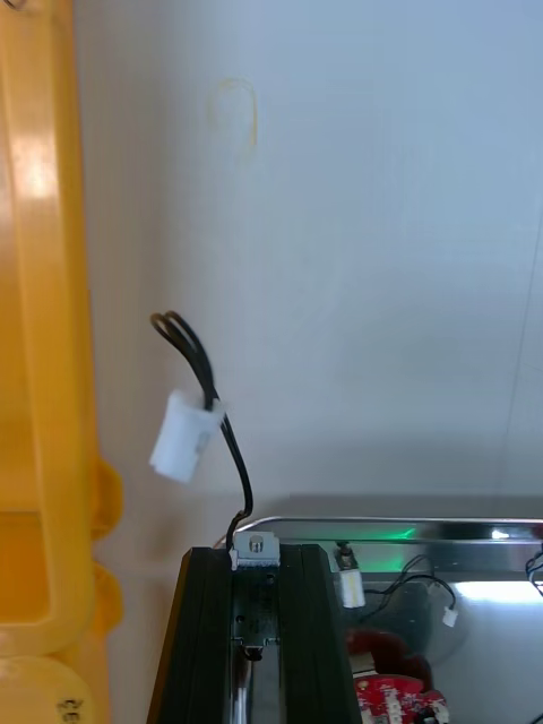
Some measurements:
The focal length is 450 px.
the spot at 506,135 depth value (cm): 19.8
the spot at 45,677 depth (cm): 16.9
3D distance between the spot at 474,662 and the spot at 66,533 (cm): 24.9
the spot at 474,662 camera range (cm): 25.8
